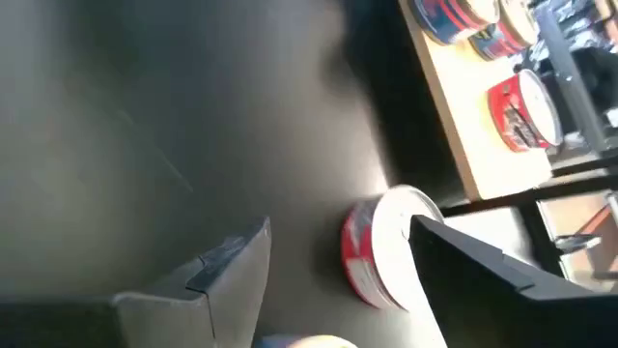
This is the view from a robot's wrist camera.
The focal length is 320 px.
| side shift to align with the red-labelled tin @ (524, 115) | Right by 19.1 centimeters |
